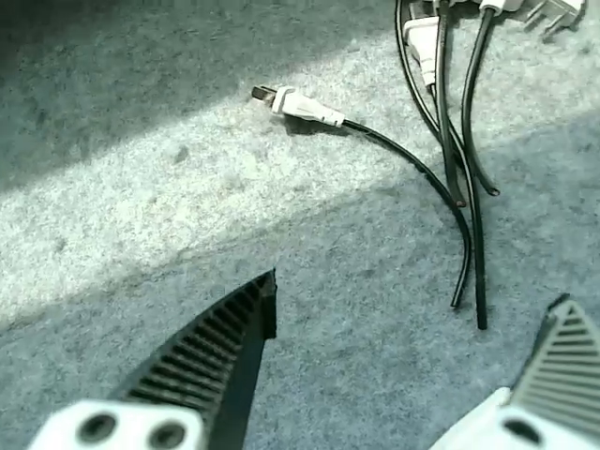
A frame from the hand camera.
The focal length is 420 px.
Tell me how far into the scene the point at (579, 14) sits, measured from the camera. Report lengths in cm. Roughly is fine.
~24 centimeters

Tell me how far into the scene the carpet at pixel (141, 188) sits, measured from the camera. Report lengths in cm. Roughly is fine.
~25 centimeters

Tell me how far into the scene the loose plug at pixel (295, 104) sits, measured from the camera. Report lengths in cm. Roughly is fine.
~24 centimeters

